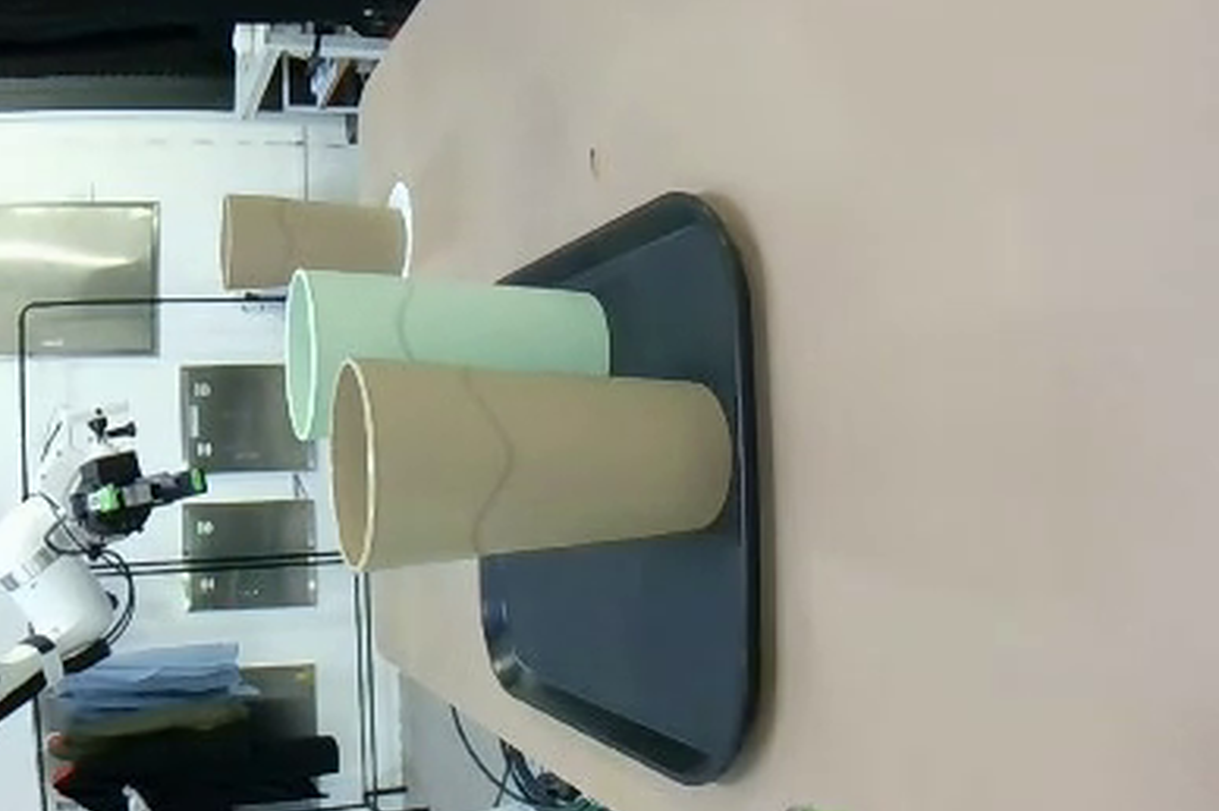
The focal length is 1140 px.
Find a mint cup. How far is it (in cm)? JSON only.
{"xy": [441, 322], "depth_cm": 54.7}
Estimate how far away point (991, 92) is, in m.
0.307
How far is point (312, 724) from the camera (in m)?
4.278
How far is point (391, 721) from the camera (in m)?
4.364
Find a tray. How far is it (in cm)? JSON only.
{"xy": [636, 636], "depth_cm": 56.2}
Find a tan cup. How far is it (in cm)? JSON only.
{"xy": [535, 460], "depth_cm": 43.7}
